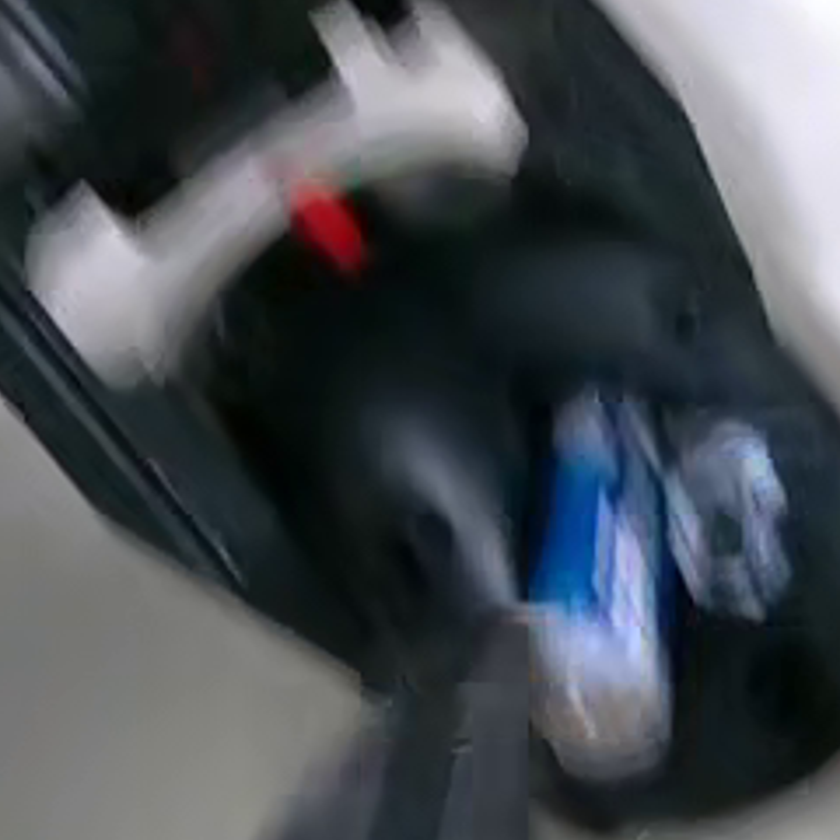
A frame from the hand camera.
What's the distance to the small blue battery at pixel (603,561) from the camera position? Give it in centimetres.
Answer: About 14.1 cm from the camera.
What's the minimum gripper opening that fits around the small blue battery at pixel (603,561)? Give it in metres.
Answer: Looks like 0.014 m.
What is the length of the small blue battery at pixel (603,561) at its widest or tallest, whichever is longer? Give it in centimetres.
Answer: Somewhere around 4.3 cm.
